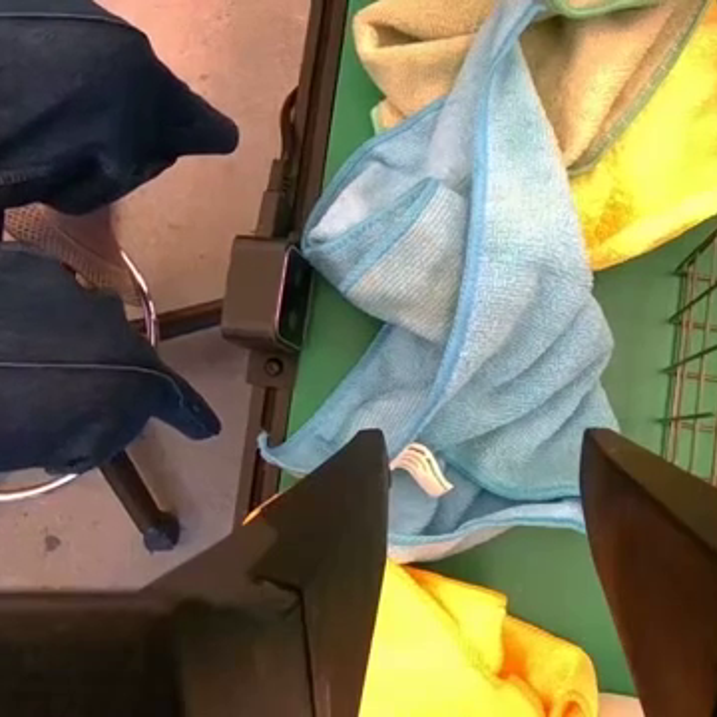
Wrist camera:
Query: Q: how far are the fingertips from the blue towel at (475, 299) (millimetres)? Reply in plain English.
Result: About 138 millimetres straight-line.
